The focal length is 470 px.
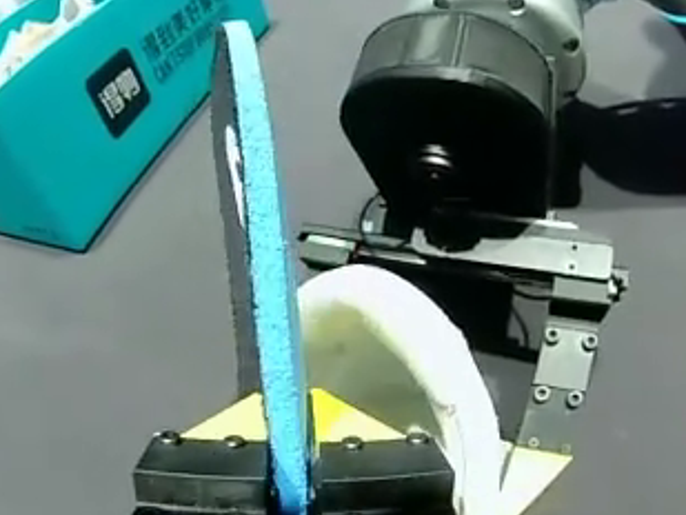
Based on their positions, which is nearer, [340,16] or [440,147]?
[440,147]

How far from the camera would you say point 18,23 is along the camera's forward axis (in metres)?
0.44

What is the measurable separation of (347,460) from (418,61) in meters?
0.10

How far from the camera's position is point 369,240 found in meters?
0.19

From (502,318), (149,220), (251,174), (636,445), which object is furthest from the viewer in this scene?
(149,220)

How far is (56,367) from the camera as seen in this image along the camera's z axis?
0.25 m

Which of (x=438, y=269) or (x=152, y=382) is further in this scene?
(x=152, y=382)

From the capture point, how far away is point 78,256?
315 millimetres

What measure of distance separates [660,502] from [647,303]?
107 mm

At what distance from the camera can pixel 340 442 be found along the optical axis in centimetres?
9.1

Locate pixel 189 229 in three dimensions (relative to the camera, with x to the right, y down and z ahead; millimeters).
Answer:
(-105, -18, 311)

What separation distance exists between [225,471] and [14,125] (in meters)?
0.27

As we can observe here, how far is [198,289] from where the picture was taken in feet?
0.90

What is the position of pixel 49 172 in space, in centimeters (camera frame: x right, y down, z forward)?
(-19.9, -5.5, 27.2)

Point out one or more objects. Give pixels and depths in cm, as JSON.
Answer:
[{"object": "blue insole", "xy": [267, 267], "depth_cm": 9.2}]

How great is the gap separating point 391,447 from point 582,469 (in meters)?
0.14

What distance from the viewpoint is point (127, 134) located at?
0.34 m

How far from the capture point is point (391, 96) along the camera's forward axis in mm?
128
